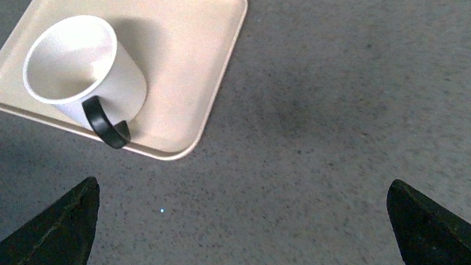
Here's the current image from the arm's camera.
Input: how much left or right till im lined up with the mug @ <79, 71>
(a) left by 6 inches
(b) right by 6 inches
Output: a
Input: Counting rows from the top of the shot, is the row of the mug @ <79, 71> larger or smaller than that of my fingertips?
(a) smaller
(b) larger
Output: a
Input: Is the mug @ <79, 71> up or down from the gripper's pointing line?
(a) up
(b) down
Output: b
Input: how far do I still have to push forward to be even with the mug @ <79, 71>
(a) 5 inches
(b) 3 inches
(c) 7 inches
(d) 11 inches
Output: d
